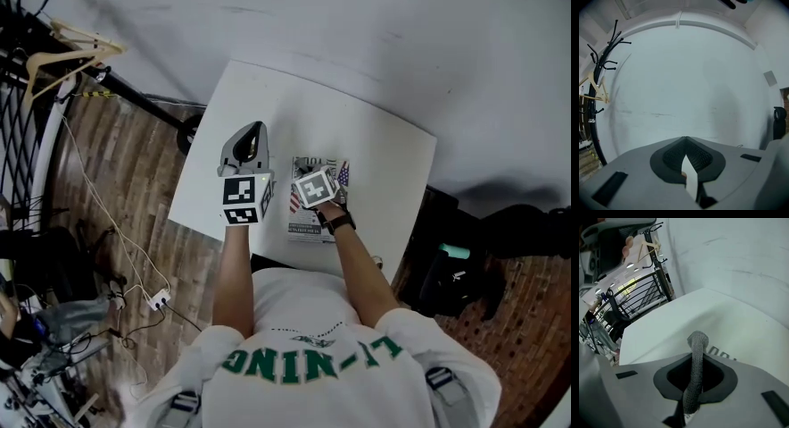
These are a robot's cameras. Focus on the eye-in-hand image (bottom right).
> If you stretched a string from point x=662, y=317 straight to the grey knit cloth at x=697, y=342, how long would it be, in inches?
approx. 9.6 in
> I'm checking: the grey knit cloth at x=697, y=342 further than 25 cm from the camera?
no
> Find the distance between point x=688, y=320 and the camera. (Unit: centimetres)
approx. 24.5 cm
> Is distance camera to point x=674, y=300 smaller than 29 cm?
no
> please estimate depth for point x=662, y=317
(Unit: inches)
approx. 12.1 in
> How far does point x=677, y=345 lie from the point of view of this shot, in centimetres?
approx. 19.0 cm
